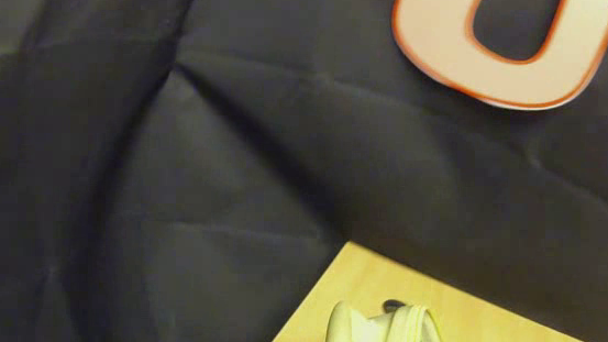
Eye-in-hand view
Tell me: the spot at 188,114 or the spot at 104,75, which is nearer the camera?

The spot at 104,75.

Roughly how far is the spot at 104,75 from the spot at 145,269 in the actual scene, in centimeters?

Approx. 45.7 cm.

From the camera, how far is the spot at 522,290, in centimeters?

Approx. 53.6 cm.

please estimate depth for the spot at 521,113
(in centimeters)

Approx. 43.1 cm.

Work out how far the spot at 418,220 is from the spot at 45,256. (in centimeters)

Approx. 66.7 cm.

